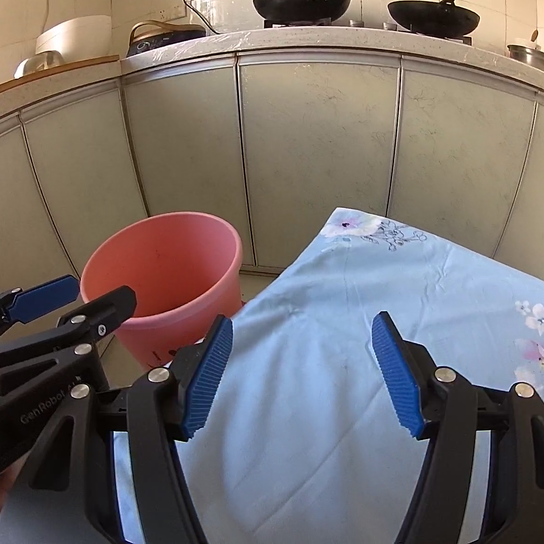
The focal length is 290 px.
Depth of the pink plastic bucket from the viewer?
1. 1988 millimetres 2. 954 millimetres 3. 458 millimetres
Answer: 3. 458 millimetres
